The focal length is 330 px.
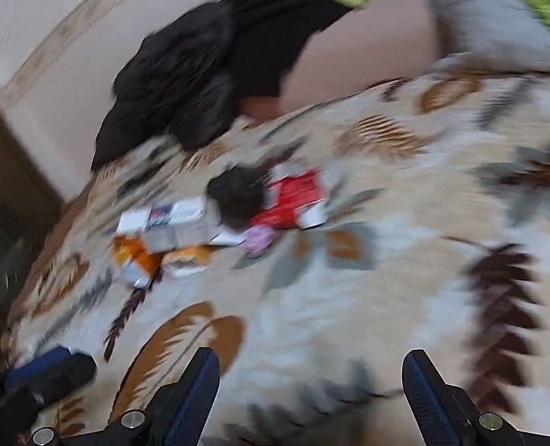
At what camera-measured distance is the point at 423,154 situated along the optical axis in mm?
357

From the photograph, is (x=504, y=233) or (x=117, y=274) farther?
(x=117, y=274)

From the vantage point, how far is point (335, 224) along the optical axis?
1.069 ft

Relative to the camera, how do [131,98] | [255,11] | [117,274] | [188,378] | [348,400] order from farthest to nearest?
[131,98] → [255,11] → [117,274] → [348,400] → [188,378]

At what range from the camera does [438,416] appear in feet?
0.23

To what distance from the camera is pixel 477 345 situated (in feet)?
0.56

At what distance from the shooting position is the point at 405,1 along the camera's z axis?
55.6cm

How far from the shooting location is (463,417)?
0.07 m

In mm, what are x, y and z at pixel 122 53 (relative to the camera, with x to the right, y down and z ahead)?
(-503, -562, 898)

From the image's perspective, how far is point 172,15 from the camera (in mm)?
829

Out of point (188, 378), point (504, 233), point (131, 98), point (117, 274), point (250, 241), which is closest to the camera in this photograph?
point (188, 378)

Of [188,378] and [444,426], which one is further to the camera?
[188,378]

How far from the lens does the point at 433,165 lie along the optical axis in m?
0.33

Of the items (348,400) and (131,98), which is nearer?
(348,400)

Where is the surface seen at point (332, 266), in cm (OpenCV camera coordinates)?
(5.0, 3.8, 28.5)

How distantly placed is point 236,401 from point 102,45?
3.682 ft

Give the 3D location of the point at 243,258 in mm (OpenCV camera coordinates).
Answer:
(-33, 37, 349)

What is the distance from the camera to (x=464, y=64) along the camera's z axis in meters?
0.47

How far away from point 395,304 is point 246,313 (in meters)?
0.13

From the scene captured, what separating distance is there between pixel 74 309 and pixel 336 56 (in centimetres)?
66.3

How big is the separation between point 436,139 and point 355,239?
19.0 cm

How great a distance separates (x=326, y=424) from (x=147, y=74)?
791 mm

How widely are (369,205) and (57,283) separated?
1.798 feet
